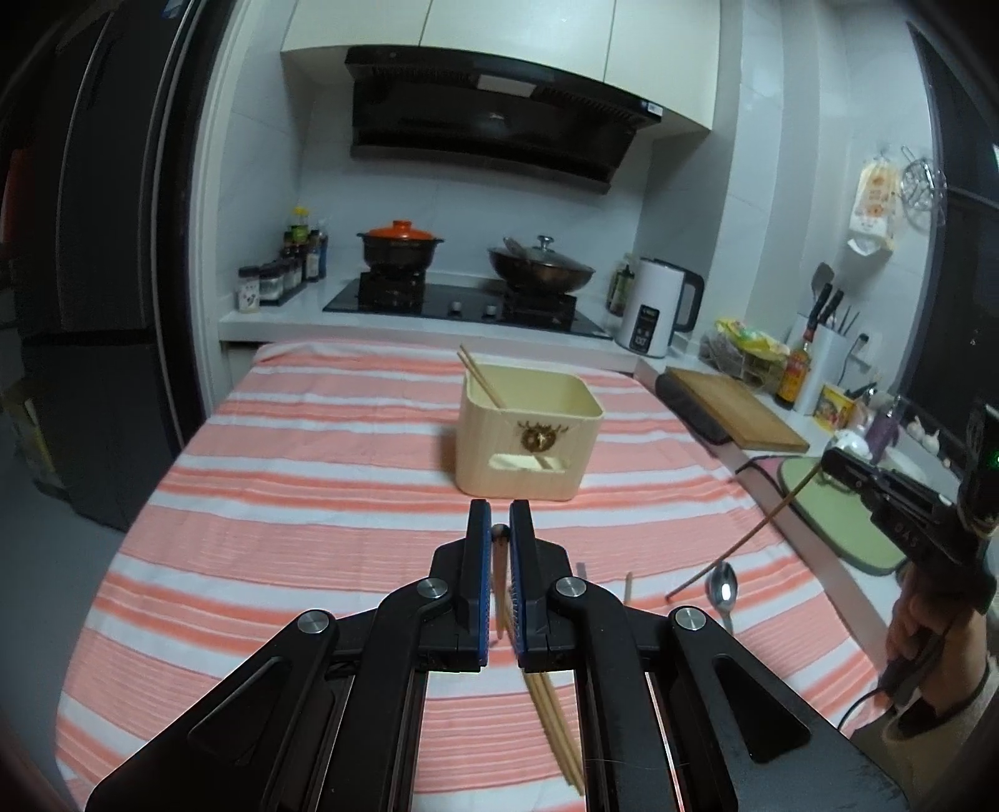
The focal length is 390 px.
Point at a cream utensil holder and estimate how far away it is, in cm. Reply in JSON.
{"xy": [529, 449], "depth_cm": 43.8}
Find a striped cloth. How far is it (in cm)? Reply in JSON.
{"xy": [313, 491], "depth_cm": 41.8}
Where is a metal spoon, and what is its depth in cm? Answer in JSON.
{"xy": [723, 584], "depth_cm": 35.5}
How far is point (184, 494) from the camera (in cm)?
35.2
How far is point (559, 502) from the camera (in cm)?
48.6
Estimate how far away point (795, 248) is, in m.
0.778
